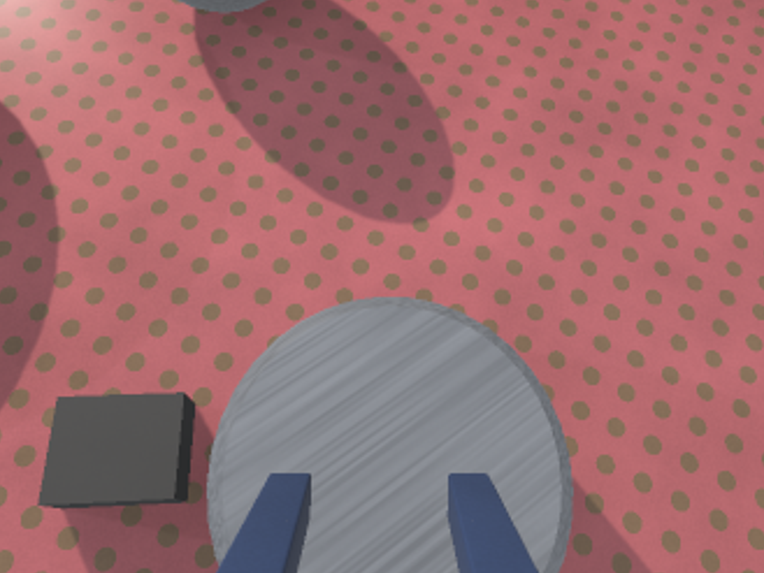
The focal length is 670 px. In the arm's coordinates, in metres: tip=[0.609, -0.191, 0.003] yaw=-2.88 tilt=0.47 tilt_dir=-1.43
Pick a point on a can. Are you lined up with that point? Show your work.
Can: pixel (391, 451)
Going straight down, the gripper lands at: (374, 501)
Error right in the picture ~ 0.004 m
Error up in the picture ~ 0.010 m
Picture right, in the arm's axes = (cos(yaw), sin(yaw)) = (cos(-2.88), sin(-2.88)) = (-0.966, -0.259)
Picture up, in the arm's axes = (-sin(yaw), cos(yaw)) = (0.259, -0.966)
Move = error right * picture right + error up * picture up = 0.004 * (-0.966, -0.259) + 0.010 * (0.259, -0.966) = (-0.001, -0.011) m
Goal = tip + move = (0.609, -0.191) + (-0.001, -0.011) = (0.608, -0.202) m
Distance to move = sqrt((-0.001)**2 + (-0.011)**2) = 0.011 m
Lined up (within 0.02 m)? 0.011 < 0.02, so yes
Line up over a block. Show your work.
Block: pixel (119, 451)
Going straight down, the gripper lands at: (374, 501)
Error right in the picture ~ -0.063 m
Error up in the picture ~ 0.012 m
Picture right, in the arm's axes = (cos(yaw), sin(yaw)) = (cos(-2.88), sin(-2.88)) = (-0.966, -0.259)
Picture up, in the arm's axes = (-sin(yaw), cos(yaw)) = (0.259, -0.966)
Move = error right * picture right + error up * picture up = -0.063 * (-0.966, -0.259) + 0.012 * (0.259, -0.966) = (0.064, 0.005) m
Goal = tip + move = (0.609, -0.191) + (0.064, 0.005) = (0.673, -0.186) m
Distance to move = sqrt(0.064**2 + 0.005**2) = 0.064 m
Lined up before moving (within 0.02 m)? 0.064 >= 0.02, so no
